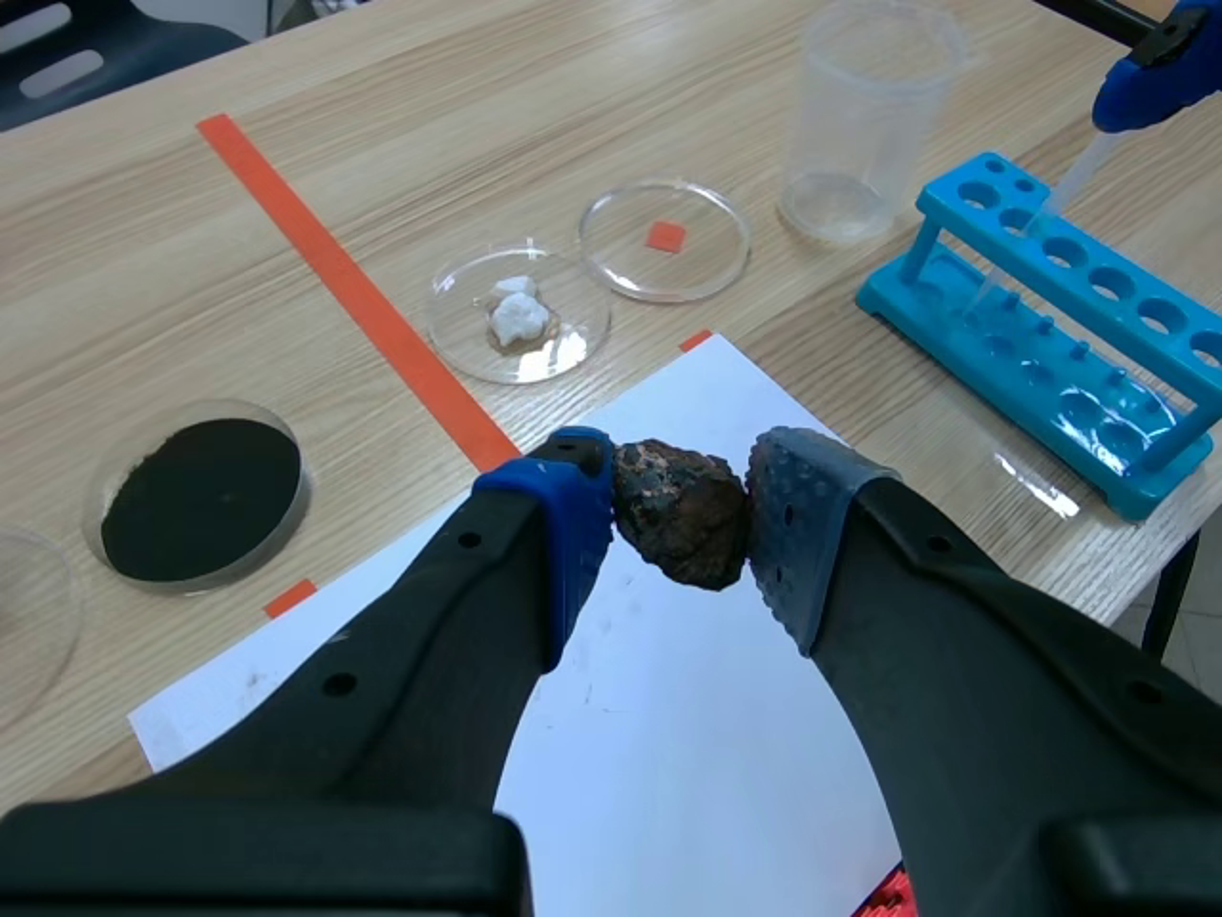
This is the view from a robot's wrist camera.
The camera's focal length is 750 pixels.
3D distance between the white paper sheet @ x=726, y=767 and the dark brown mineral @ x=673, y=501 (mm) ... 166
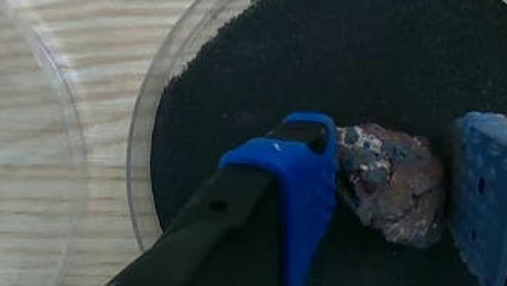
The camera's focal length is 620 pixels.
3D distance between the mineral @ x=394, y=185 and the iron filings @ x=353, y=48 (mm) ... 33
